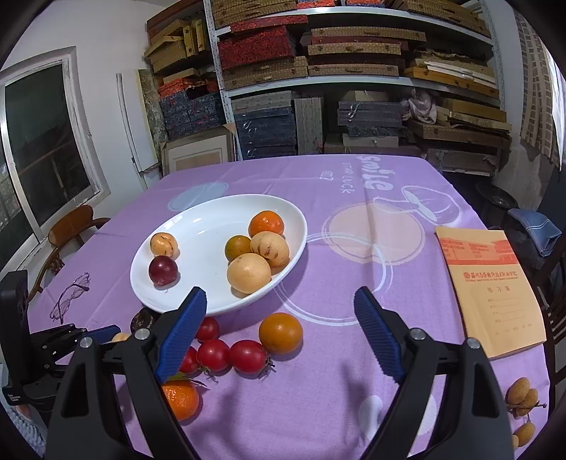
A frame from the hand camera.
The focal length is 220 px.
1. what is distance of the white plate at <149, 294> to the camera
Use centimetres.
It's 23.0 centimetres away.
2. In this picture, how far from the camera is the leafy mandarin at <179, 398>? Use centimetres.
Roughly 12.2 centimetres from the viewpoint.
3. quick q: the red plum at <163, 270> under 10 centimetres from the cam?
no
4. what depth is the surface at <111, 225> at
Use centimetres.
It's roughly 49.5 centimetres from the lens.
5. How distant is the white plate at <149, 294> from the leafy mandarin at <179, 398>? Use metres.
0.147 metres or so.
